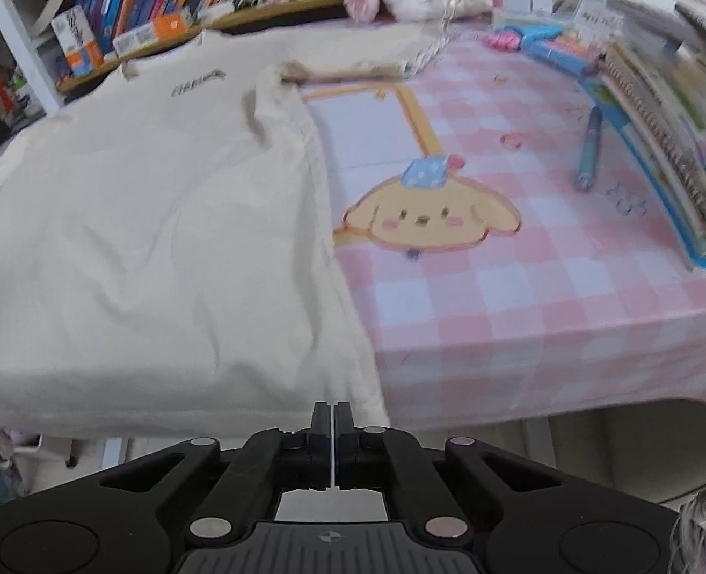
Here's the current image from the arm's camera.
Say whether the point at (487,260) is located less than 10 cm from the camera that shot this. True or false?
false
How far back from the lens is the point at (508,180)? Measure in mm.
about 246 mm
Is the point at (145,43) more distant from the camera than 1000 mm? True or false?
false
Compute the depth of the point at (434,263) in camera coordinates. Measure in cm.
about 21.0 cm
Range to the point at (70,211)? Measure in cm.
about 30.3 cm
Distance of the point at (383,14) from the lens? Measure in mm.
about 509 mm
